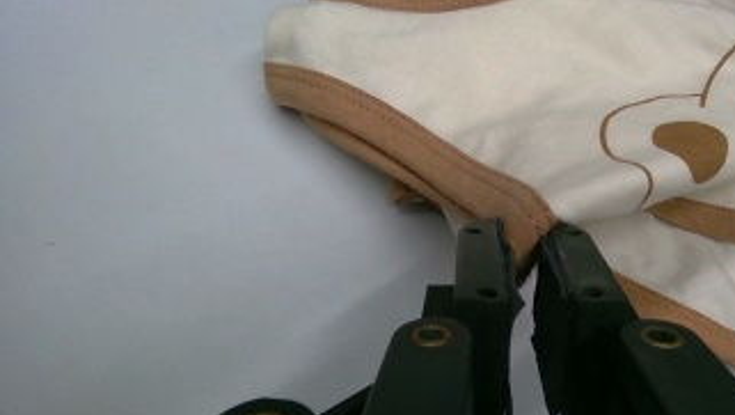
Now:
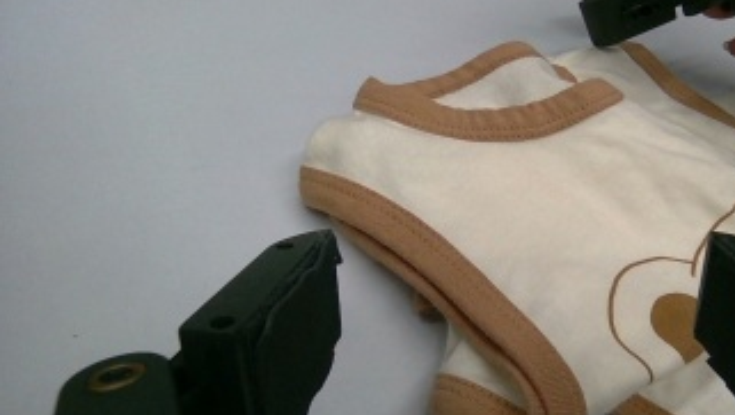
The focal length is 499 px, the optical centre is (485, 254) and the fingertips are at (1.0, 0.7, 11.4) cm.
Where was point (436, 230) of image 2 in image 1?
[404, 114]
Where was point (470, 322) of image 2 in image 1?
[445, 196]
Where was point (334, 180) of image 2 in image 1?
[295, 72]
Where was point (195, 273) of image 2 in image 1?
[163, 178]
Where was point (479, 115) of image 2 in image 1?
out of view
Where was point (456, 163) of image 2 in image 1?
[422, 37]
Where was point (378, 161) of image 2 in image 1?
[339, 46]
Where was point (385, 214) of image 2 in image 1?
[352, 102]
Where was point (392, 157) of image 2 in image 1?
[353, 40]
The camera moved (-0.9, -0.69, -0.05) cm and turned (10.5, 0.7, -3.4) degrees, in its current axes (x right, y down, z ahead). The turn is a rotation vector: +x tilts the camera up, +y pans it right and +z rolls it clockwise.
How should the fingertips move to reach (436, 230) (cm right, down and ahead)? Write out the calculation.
Match in image 1: (404, 114)
Lens distortion: small
With the camera's turn undone = (404, 114) rotated by (-10.5, -0.7, 3.4) degrees = (406, 204)
Shift in x = 406 - 436 = -30 px
Pixels from centre = 406 - 485 = -79 px
Depth = (focal length · move right - pixels from centre · move ahead) / shift = (499 · (-0.9) - (-79) · (-0.05)) / (-30) = (-449.1 - 3.95) / (-30) = -453.05 / (-30) = 15.1 cm
Right of the camera = (x - centre x) · depth / focal length = (436 - 485) · 15.1 / 499 = -1.5 cm
Down from the camera = (y - centre y) · depth / focal length = (230 - 254) · 15.1 / 499 = -0.7 cm
From the fingertips = (right, down, depth) - fingertips = (-1.5, -0.7, 15.1) - (1.0, 0.7, 11.4) = (-2.5, -1.4, 3.7) cm
Is that point where the fingertips would close? no
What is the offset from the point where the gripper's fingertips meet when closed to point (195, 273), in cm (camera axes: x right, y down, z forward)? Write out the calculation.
Match in image 1: (163, 178)
Lens distortion: small
With the camera's turn undone = (163, 178) rotated by (-10.5, -0.7, 3.4) degrees = (161, 251)
Shift in x = 161 - 195 = -34 px
Pixels from centre = 161 - 485 = -324 px
Depth = (focal length · move right - pixels from centre · move ahead) / shift = (499 · (-0.9) - (-324) · (-0.05)) / (-34) = (-449.1 - 16.2) / (-34) = -465.3 / (-34) = 13.7 cm
Right of the camera = (x - centre x) · depth / focal length = (195 - 485) · 13.7 / 499 = -8.0 cm
Down from the camera = (y - centre y) · depth / focal length = (273 - 254) · 13.7 / 499 = 0.5 cm
From the fingertips = (right, down, depth) - fingertips = (-8.0, 0.5, 13.7) - (1.0, 0.7, 11.4) = (-9.0, -0.2, 2.3) cm
Is that point where the fingertips would close? no
